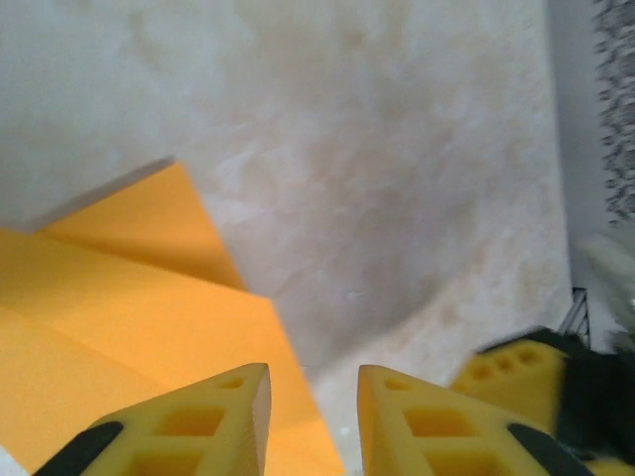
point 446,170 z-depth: 12.0 inches
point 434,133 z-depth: 11.5 inches
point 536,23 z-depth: 17.7 inches
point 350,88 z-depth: 9.0 inches
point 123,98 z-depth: 5.6 inches
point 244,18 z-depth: 7.0 inches
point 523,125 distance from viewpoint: 16.6 inches
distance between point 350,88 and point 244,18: 2.9 inches
